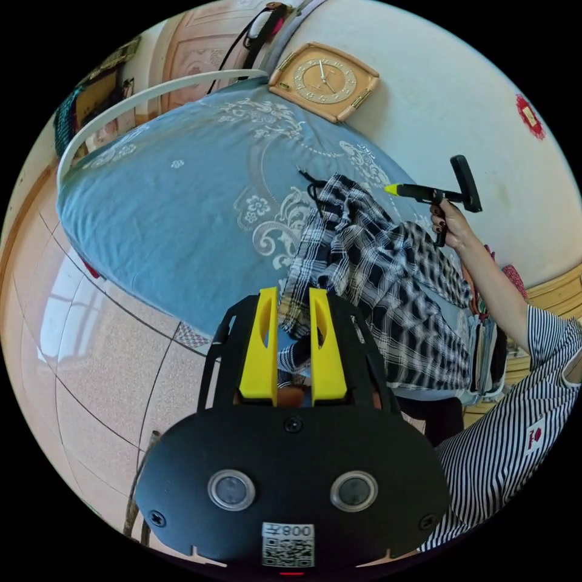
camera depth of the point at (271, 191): 10 inches
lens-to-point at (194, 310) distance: 7 inches
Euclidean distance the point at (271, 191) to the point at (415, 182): 35 inches
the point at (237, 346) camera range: 3 inches
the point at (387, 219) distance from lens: 15 inches
